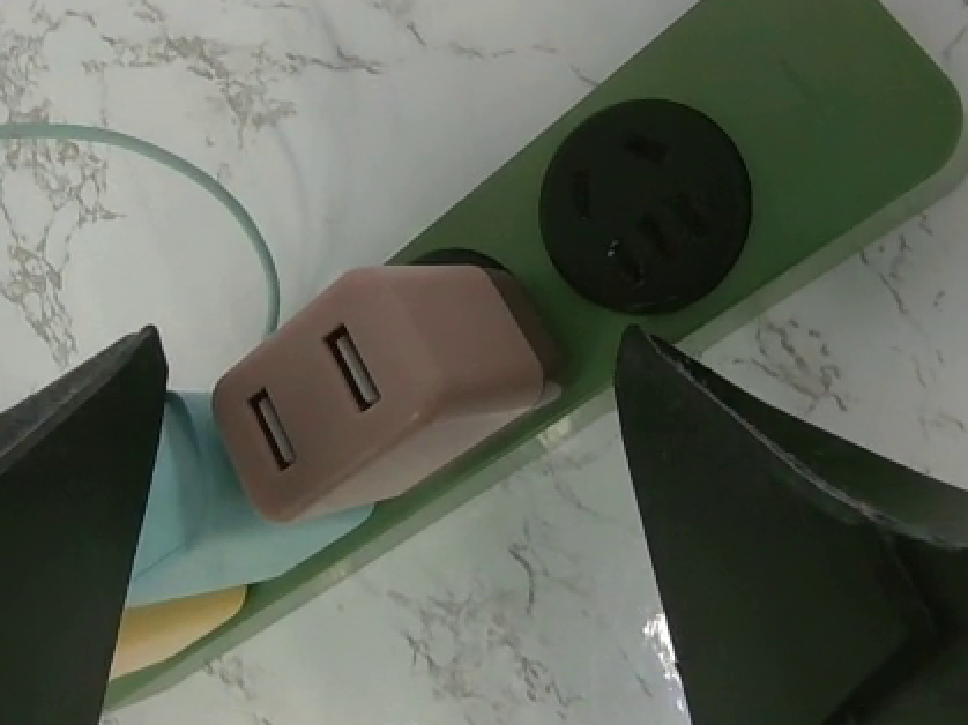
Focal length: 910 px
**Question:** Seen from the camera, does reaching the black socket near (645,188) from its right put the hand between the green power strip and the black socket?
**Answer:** Yes

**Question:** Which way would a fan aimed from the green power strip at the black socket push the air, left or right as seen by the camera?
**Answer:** Left

